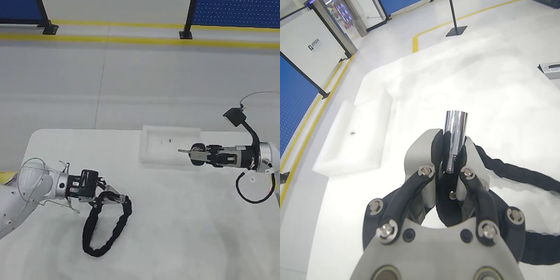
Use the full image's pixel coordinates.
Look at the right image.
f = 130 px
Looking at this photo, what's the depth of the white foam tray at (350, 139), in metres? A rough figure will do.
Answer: The white foam tray at (350, 139) sits about 0.38 metres away.
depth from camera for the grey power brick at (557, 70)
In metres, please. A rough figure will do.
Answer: The depth is 1.01 metres.
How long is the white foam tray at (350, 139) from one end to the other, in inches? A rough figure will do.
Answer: 10 inches or so.
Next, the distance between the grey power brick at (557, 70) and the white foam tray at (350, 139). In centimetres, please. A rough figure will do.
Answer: It's about 147 centimetres.
